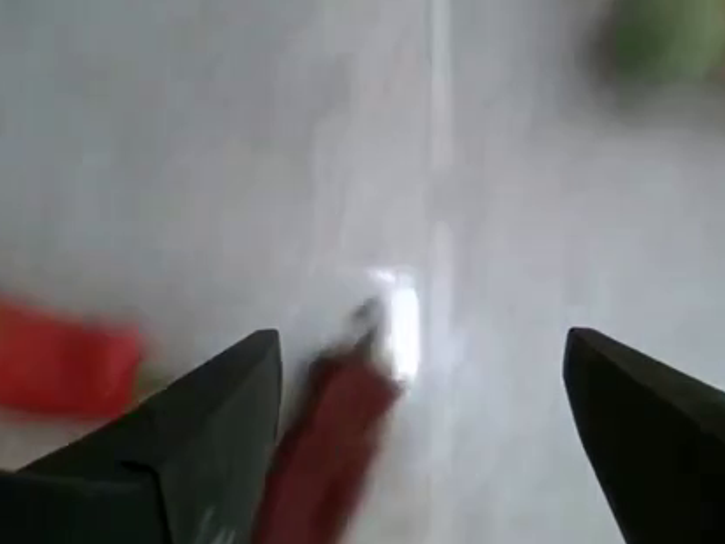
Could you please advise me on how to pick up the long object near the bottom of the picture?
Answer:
Grasp it gently across its narrow width, with a finger on each of its long sides.
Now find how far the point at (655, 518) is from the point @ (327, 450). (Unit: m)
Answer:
0.123
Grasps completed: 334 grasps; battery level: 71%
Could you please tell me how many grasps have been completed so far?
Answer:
334 grasps
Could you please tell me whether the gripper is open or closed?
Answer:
It is open.
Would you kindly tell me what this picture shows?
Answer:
It is a blurry view of a pale grey surface with a long dark red object, a bright red object on the left and something green at the top right, with dark gripper fingers at the lower edges.
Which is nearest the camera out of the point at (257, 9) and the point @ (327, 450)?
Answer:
point @ (327, 450)
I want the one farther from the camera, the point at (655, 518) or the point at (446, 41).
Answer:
point at (446, 41)
